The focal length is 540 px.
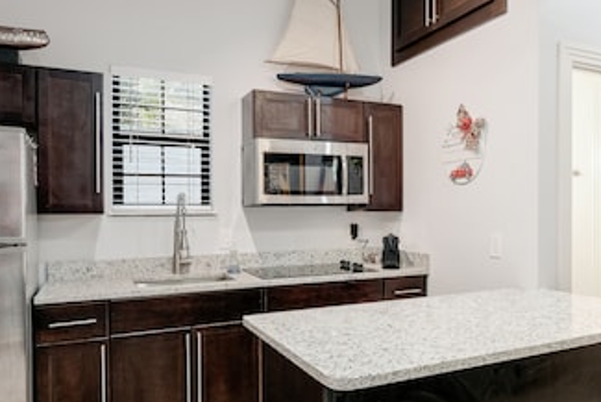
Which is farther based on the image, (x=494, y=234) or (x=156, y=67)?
(x=156, y=67)

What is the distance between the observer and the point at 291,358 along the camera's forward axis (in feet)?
5.17

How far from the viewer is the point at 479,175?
119 inches

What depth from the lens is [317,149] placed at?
355 cm

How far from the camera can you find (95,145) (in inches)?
126

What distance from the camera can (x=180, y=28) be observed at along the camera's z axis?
12.1 ft

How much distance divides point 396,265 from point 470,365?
2210mm

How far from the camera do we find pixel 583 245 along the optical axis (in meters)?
3.82

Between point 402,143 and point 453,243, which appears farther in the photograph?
point 402,143

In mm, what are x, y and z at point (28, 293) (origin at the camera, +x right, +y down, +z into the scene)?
(-1204, 423, 2641)

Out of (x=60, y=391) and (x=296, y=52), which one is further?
(x=296, y=52)

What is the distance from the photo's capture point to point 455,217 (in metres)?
3.24

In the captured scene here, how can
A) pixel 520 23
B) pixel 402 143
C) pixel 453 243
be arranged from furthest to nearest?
pixel 402 143 > pixel 453 243 > pixel 520 23

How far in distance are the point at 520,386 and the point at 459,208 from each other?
157 cm

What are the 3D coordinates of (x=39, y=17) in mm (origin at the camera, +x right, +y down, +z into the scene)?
(-1464, -1046, 3398)

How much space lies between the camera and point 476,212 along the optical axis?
3043 mm

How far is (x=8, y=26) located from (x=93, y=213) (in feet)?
3.64

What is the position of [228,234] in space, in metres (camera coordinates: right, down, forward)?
(-0.46, 0.23, 3.74)

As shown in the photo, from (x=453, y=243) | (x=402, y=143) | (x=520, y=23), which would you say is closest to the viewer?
(x=520, y=23)

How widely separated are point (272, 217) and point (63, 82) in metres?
1.49

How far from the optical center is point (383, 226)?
4.10 meters

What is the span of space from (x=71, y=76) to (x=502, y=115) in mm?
2320

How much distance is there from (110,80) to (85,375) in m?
1.72
